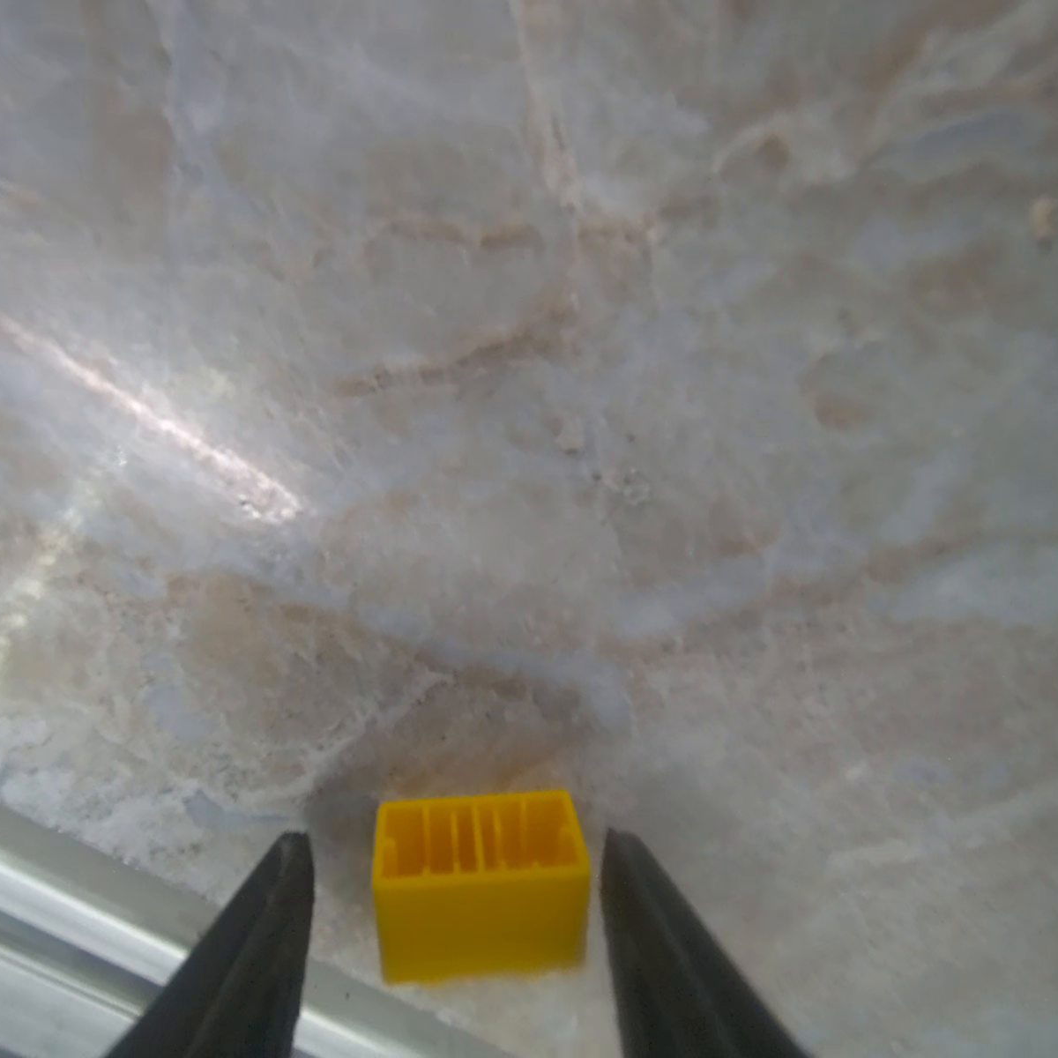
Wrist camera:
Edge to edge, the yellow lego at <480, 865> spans 3.1 centimetres.
